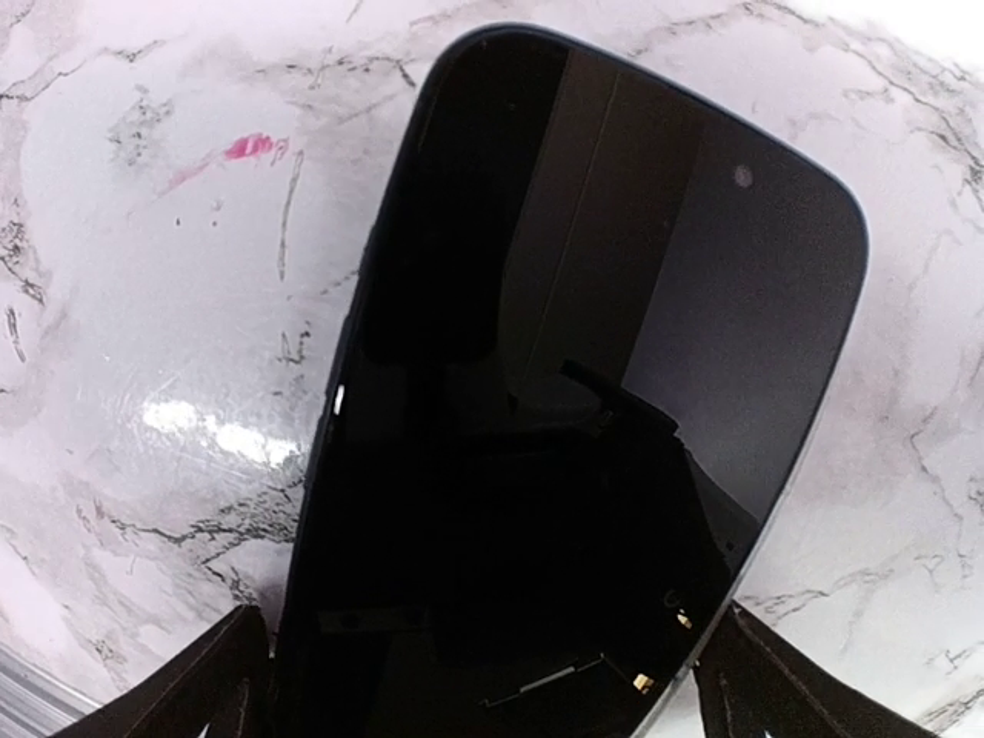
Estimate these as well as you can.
> I'm aiming for the phone located at x=603, y=306: left or right from here?
Should be right.
> Along the gripper's pointing direction, how far is the fingertip plane from the phone located at x=603, y=306, in centimeters?
Still 1.8 centimetres.
> Work out whether, in its camera frame, the gripper shifts up or down to point straight at the phone located at x=603, y=306.
Up from the camera's view.
